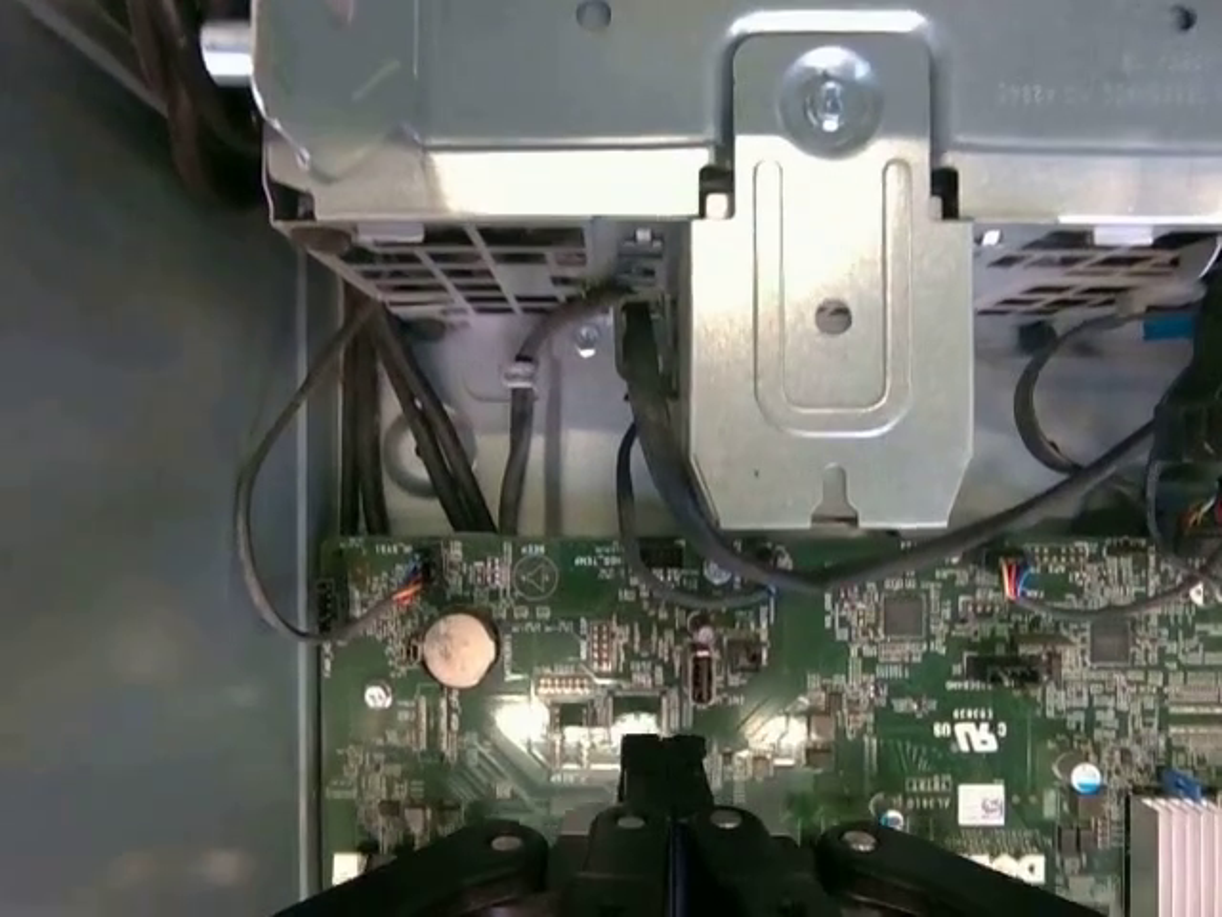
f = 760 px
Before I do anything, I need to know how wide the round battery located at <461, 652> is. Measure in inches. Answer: 0.8
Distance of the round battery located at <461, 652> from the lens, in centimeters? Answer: 20.4
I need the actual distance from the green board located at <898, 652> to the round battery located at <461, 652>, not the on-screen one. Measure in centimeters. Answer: 12.0
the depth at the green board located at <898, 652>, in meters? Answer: 0.210
